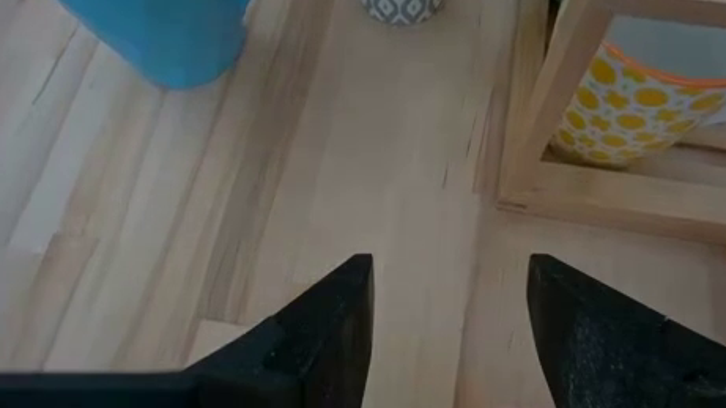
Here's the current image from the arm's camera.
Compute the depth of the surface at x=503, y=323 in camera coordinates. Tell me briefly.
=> Maybe 25.7 centimetres.
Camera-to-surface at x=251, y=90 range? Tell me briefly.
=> About 32.0 centimetres.
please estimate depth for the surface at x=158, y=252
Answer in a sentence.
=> The surface at x=158, y=252 sits about 29.0 centimetres away.
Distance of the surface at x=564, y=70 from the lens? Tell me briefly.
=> Approximately 15.4 centimetres.
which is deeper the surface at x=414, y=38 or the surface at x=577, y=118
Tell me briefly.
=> Farther: the surface at x=414, y=38
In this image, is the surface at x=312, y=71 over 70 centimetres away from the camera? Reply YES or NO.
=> NO
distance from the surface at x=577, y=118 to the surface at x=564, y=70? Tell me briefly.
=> Roughly 8.3 centimetres.
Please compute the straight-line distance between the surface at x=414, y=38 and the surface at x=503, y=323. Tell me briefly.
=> Looks like 18.4 centimetres.
